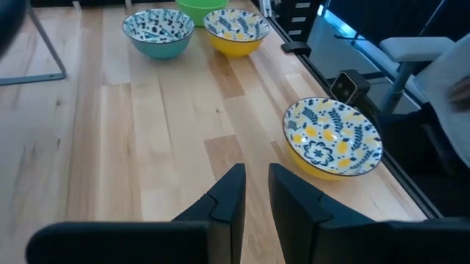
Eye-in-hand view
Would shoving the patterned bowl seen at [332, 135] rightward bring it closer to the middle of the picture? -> no
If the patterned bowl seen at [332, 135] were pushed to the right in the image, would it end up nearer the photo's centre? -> no
